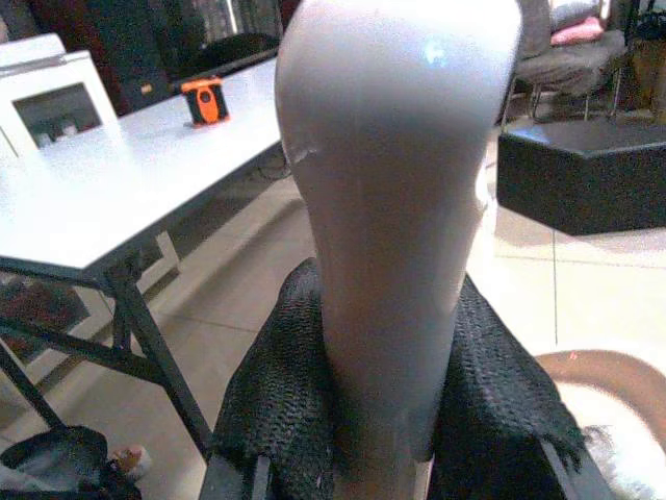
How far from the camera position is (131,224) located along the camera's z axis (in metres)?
0.47

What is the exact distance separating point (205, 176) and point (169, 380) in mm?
278

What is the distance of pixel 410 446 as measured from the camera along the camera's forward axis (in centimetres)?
6.6

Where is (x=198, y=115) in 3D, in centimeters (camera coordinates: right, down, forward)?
(-28.1, -27.3, 85.7)

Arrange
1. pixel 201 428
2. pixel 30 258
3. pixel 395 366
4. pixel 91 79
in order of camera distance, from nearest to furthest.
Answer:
pixel 395 366
pixel 30 258
pixel 201 428
pixel 91 79

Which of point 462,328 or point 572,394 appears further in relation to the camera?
point 572,394

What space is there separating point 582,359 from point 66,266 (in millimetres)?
581

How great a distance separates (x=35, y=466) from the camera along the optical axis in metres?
0.82

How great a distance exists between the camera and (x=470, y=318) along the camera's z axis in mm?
67

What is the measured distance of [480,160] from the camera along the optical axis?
64mm

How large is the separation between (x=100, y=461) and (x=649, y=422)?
911 mm

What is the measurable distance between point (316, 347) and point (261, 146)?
614 millimetres

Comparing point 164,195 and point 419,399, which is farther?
point 164,195

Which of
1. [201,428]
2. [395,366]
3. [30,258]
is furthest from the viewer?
[201,428]

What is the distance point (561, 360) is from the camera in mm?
523

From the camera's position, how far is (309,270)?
7.7 cm

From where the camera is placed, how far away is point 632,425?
496mm

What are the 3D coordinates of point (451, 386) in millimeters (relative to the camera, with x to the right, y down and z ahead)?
(17, 20, 63)

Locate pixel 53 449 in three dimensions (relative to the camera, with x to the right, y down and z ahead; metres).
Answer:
(-0.570, 0.401, 0.852)

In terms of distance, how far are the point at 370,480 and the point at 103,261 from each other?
0.42m

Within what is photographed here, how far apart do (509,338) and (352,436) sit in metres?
0.03

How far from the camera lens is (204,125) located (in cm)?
85.5
